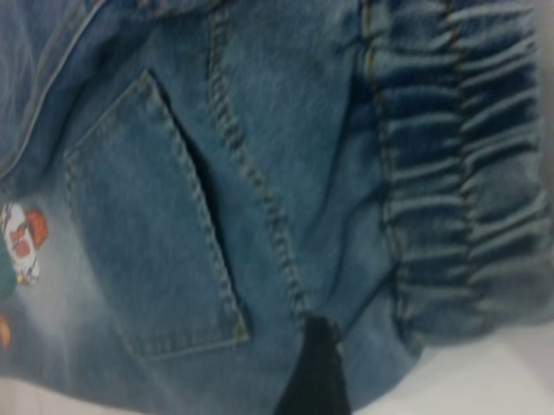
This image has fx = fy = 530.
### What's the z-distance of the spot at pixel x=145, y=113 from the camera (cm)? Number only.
25.5

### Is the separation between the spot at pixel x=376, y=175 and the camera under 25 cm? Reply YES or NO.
YES

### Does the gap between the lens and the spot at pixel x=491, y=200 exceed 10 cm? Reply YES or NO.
YES

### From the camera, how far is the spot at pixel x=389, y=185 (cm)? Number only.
17.7

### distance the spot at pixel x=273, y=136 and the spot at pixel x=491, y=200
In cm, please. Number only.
8.3

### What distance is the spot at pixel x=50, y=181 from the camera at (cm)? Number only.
33.5

